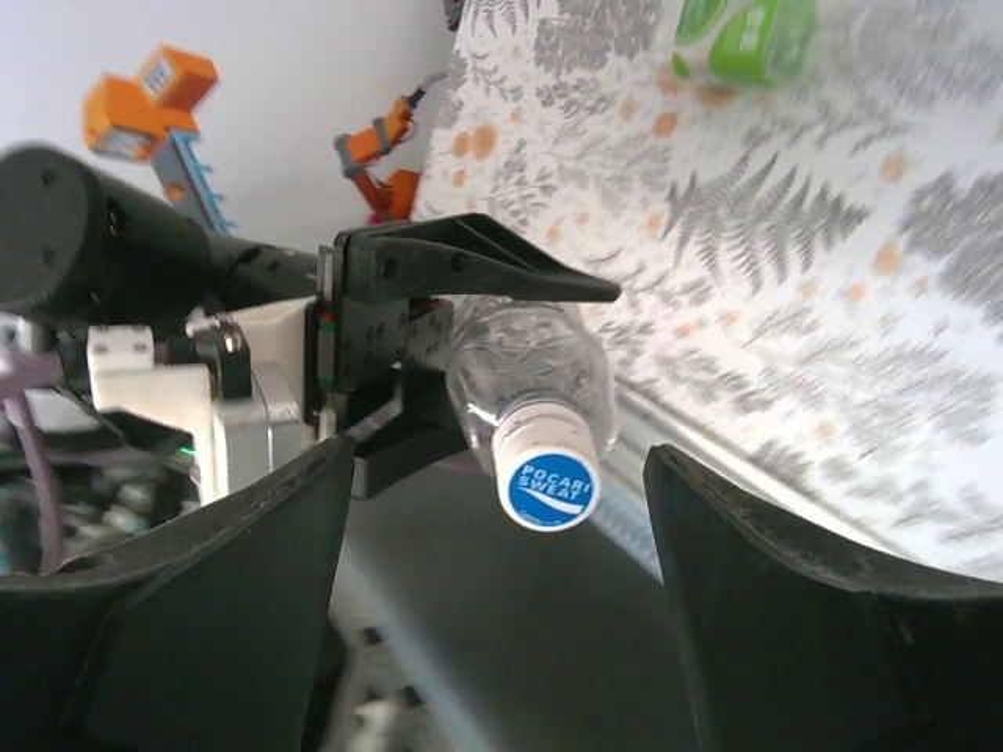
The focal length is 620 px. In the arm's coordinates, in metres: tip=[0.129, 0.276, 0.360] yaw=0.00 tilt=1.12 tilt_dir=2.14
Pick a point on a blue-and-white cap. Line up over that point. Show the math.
Blue-and-white cap: at (549, 478)
Going straight down, the gripper lands at: (921, 404)
Gap right in the picture: about -0.011 m
Gap up in the picture: about -0.011 m
Picture right, in the arm's axes = (cos(yaw), sin(yaw)) = (cos(0.00), sin(0.00)) = (1.000, 0.000)
Picture up, in the arm's axes = (-sin(yaw), cos(yaw)) = (0.000, 1.000)
Move = gap right * picture right + gap up * picture up = -0.011 * (1.000, 0.000) + (-0.011) * (0.000, 1.000) = (-0.011, -0.011) m
Goal = tip + move = (0.129, 0.276) + (-0.011, -0.011) = (0.118, 0.265) m
Distance to move = sqrt((-0.011)^2 + (-0.011)^2) = 0.016 m
Lined up before moving (within 0.02 m)? 0.016 < 0.02, so yes
